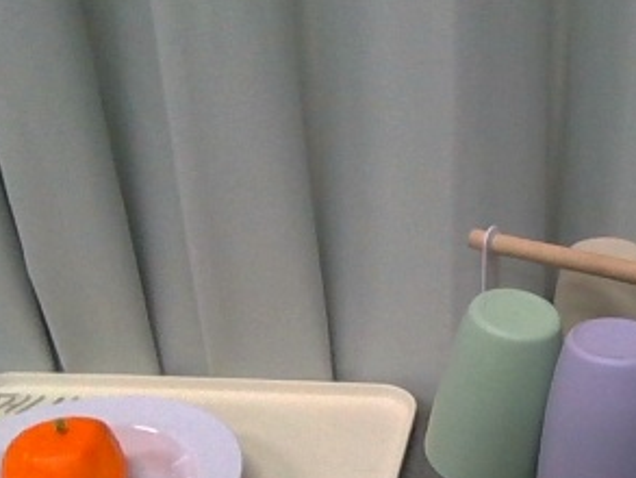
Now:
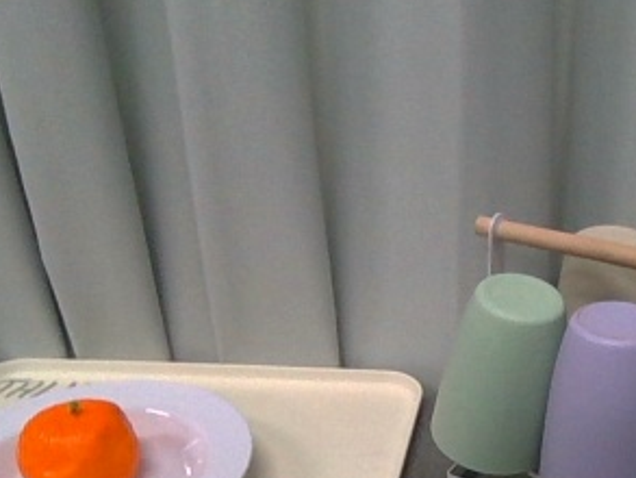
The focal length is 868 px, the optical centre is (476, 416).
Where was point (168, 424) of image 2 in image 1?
[156, 441]
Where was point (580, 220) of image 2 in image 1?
[576, 231]
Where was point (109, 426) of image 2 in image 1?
[95, 445]
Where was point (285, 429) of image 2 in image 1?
[276, 445]
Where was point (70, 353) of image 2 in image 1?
[57, 366]
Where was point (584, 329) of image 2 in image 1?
[581, 347]
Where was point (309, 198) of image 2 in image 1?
[300, 210]
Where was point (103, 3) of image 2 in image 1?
[88, 12]
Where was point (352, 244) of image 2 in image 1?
[344, 256]
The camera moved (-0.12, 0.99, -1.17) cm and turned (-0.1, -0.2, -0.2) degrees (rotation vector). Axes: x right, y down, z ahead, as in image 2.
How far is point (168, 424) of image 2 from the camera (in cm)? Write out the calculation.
Same point in image 1: (156, 441)
Lens distortion: small
Without the rotation = (156, 441) rotated by (0.1, 0.2, 0.2) degrees = (159, 438)
Disparity in y = 438 - 424 = 14 px
Pixels from centre = 438 - 416 = 22 px
Depth = (focal length * move down - pixels from centre * move ahead) / disparity = (868 * 0.99 - 22 * (-1.17)) / 14 = (859.32 - (-25.74)) / 14 = 885.06 / 14 = 63.2 cm
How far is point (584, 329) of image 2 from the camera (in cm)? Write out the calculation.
Same point in image 1: (581, 347)
Lens distortion: small
Without the rotation = (581, 347) rotated by (0.1, 0.2, 0.2) degrees = (584, 346)
Disparity in y = 346 - 329 = 17 px
Pixels from centre = 346 - 416 = -70 px
Depth = (focal length * move down - pixels from centre * move ahead) / disparity = (868 * 0.99 - (-70) * (-1.17)) / 17 = (859.32 - 81.9) / 17 = 777.42 / 17 = 45.7 cm
